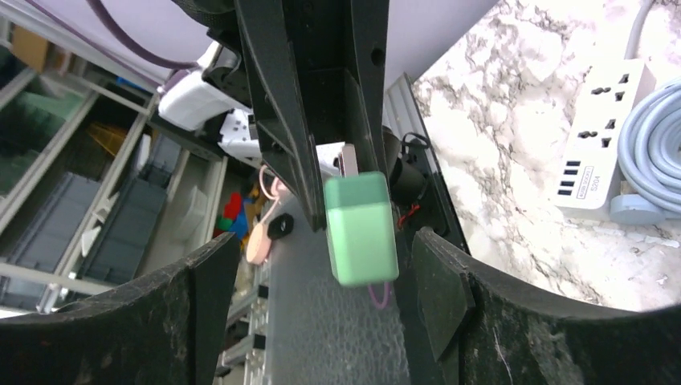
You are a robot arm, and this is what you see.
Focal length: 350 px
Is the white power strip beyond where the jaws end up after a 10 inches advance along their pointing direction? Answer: no
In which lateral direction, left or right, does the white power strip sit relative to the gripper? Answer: right
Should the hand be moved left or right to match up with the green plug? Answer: right
